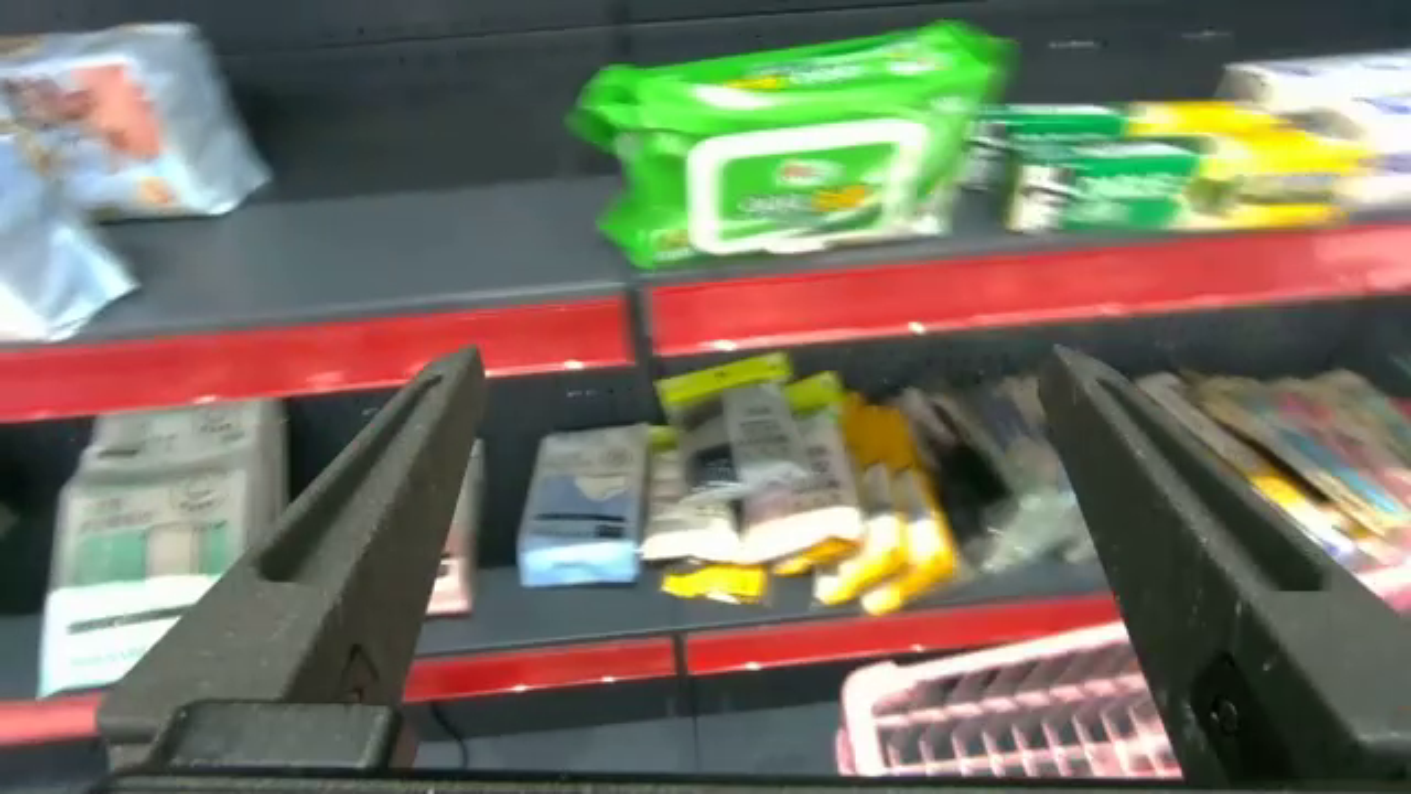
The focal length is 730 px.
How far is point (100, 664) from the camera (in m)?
0.68
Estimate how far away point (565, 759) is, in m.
0.98
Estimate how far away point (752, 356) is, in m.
0.83
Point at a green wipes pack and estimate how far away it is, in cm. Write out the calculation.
Pixel: (785, 146)
Endpoints: (784, 52), (811, 247)
Size in the image = √((811 − 784)² + (247 − 52)²) = 197 px
Actual size ≈ 9.9 cm
Depth = focal length × actual size / size in the image = 730 × 9.9 / 197 = 36.7 cm
